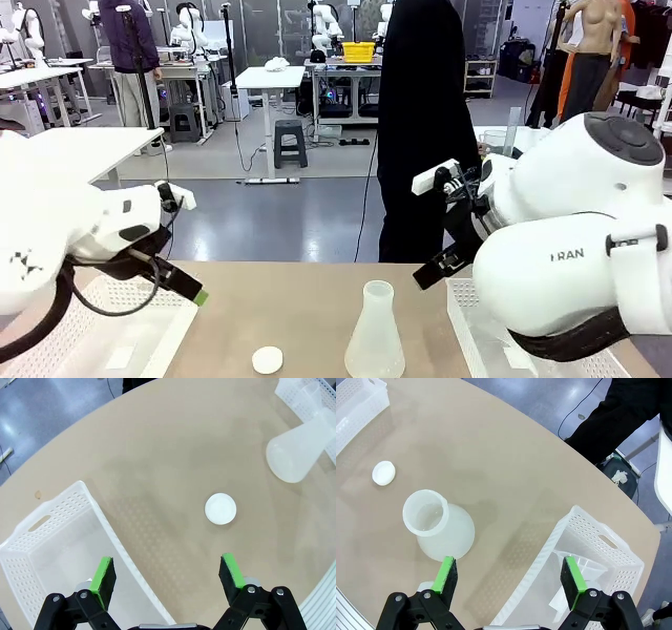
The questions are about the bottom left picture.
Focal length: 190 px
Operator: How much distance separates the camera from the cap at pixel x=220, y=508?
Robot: 0.316 m
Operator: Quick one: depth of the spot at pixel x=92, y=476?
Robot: 0.332 m
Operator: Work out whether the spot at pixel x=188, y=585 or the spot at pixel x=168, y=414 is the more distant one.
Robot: The spot at pixel x=168, y=414
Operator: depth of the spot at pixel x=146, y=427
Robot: 0.355 m
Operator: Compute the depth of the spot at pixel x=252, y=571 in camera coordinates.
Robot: 0.301 m
